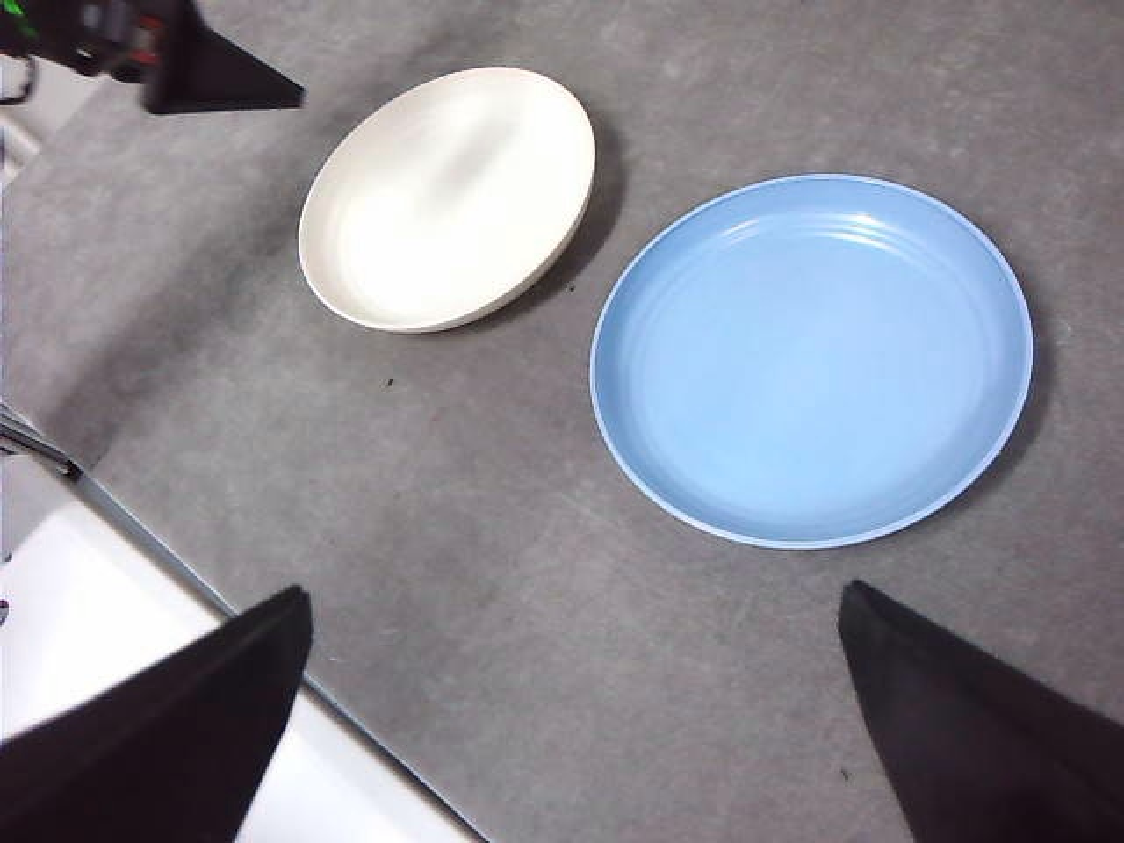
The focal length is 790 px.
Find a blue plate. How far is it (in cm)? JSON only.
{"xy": [810, 367], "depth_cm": 39.0}
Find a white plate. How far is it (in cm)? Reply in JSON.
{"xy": [446, 202], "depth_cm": 51.7}
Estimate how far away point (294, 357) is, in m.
0.506
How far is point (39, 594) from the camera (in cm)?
48.2
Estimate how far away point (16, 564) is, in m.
0.498
